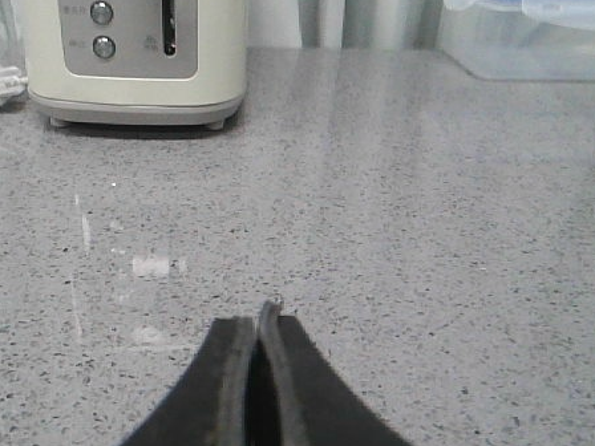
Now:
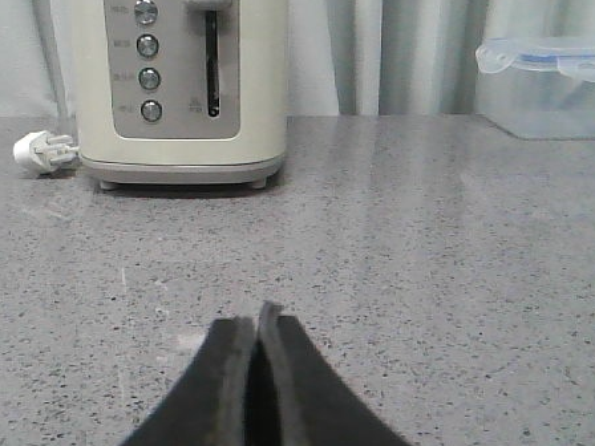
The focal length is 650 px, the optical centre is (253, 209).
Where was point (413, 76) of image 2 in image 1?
[378, 8]
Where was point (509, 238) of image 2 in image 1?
[461, 188]
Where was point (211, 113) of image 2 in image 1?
[168, 51]
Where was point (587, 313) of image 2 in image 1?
[530, 269]
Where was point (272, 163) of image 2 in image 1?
[231, 105]
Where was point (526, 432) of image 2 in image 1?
[464, 390]
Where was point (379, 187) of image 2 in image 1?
[337, 130]
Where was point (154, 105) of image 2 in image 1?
[107, 41]
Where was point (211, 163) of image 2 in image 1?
[167, 104]
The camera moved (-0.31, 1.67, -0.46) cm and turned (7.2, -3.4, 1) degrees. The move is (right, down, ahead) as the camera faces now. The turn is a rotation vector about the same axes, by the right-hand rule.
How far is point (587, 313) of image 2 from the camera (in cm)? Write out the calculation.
Match in image 1: (530, 269)
Lens distortion: small
With the camera's turn undone = (530, 269) rotated by (-7.2, 3.4, -1) degrees = (585, 350)
Shift in y = 350 - 313 = 37 px
Pixels from centre = 350 - 209 = 141 px
Depth = (focal length × move down - pixels from centre × move ahead) / shift = (650 × 1.67 - 141 × (-0.46)) / 37 = (1085.5 - (-64.86)) / 37 = 1150.36 / 37 = 31.1 cm
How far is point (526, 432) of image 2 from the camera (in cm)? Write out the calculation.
Match in image 1: (464, 390)
Lens distortion: small
With the camera's turn undone = (464, 390) rotated by (-7.2, 3.4, -1) degrees = (522, 483)
Shift in y = 483 - 432 = 51 px
Pixels from centre = 483 - 209 = 274 px
Depth = (focal length × move down - pixels from centre × move ahead) / shift = (650 × 1.67 - 274 × (-0.46)) / 51 = (1085.5 - (-126.04)) / 51 = 1211.54 / 51 = 23.8 cm
